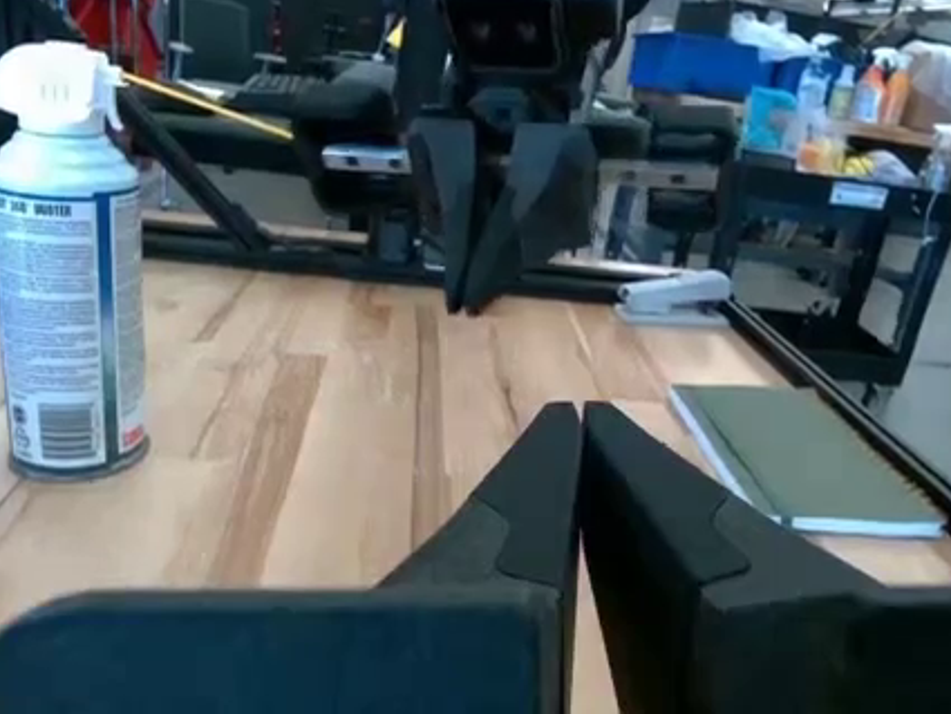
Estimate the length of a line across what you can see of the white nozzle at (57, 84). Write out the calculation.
Actual size ≈ 4.1 cm
Edges: (57, 43), (57, 133)
Size in the image = 133 − 43 = 90 px
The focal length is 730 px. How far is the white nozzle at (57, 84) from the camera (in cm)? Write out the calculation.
Distance from the camera = focal length × actual size ÷ size in the image = 730 × 4.1 ÷ 90 = 33.3 cm
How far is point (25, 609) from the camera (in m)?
0.297
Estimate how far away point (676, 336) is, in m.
0.722
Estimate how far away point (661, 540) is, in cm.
6.7
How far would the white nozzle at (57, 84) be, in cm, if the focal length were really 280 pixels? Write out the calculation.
Distance from the camera = focal length × actual size ÷ size in the image = 280 × 4.1 ÷ 90 = 12.8 cm
